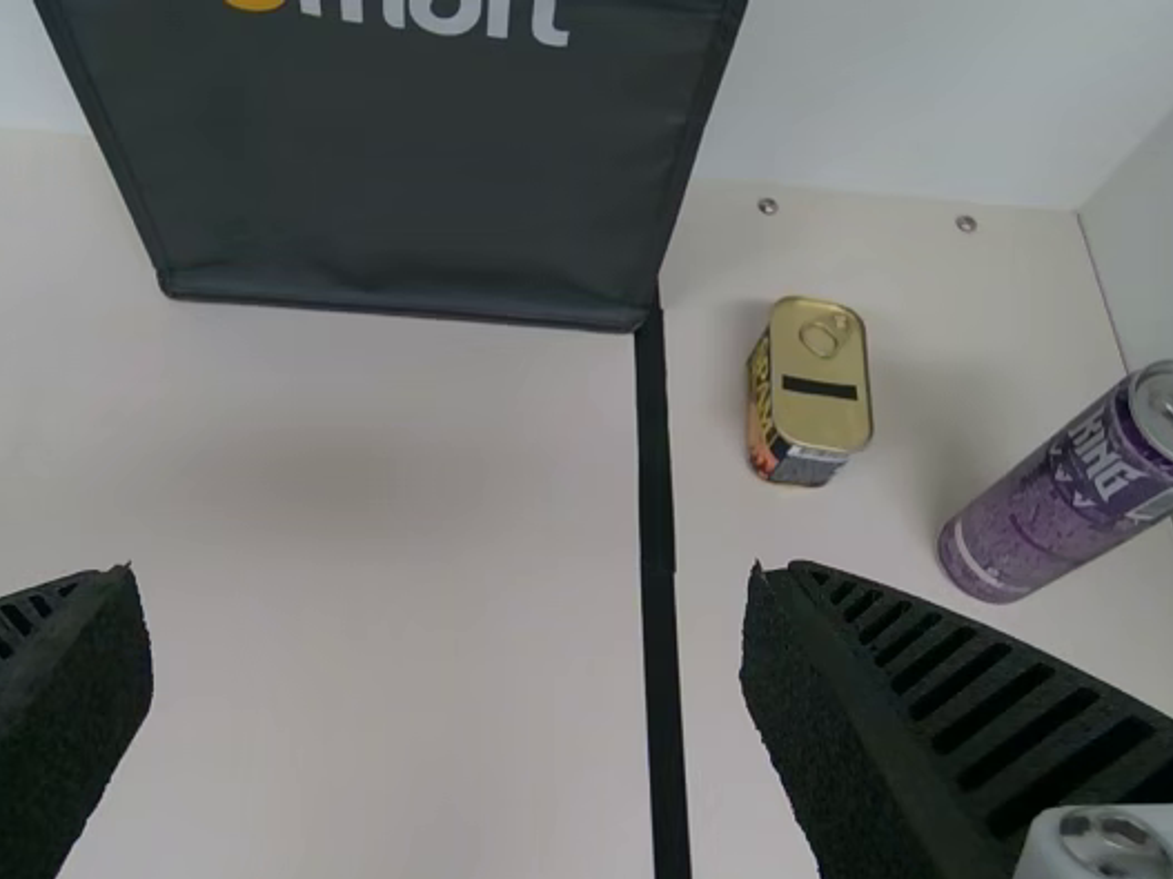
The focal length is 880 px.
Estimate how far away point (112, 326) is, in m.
0.516
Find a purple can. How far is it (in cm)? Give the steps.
Location: (1076, 497)
Edges: (1057, 431), (1121, 541)
Apparent span = √((1121 − 1057)² + (541 − 431)²) = 127 px
True span ≈ 5.7 cm
Distance from the camera = focal length × true span ÷ apparent span = 880 × 5.7 ÷ 127 = 39.5 cm
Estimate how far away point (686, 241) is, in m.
0.579
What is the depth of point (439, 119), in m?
0.412
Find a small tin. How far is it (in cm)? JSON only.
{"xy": [817, 390], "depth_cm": 47.9}
